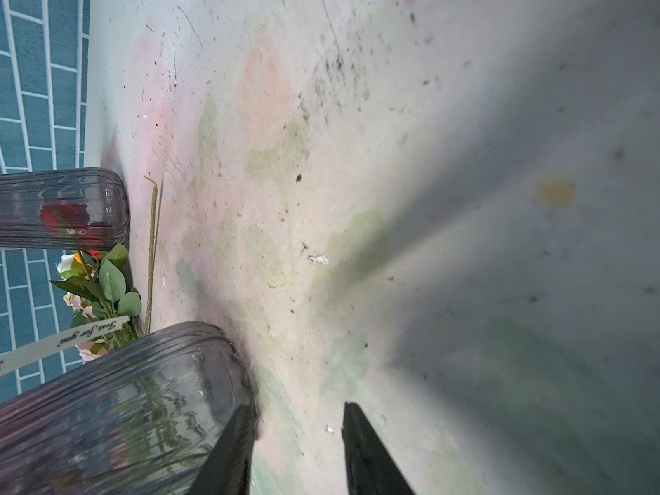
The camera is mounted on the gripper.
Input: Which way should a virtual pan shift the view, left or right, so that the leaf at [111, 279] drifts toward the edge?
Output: right
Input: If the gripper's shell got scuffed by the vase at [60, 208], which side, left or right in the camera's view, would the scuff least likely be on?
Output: right
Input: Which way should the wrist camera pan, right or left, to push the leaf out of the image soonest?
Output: right
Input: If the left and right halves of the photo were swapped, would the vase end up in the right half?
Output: yes
